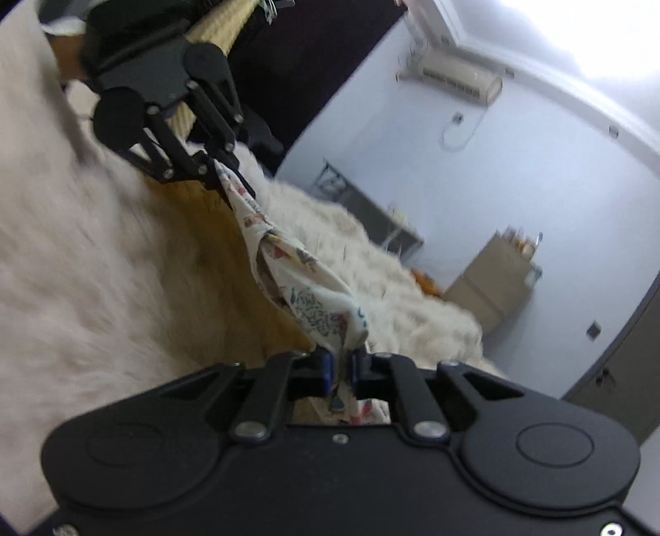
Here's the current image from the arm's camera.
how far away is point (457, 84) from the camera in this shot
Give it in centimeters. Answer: 233cm
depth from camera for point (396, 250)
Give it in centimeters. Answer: 230cm
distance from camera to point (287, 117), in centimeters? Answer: 225cm
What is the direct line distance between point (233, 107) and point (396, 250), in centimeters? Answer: 214cm
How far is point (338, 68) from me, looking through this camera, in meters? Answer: 2.19m
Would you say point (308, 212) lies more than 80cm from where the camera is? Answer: Yes
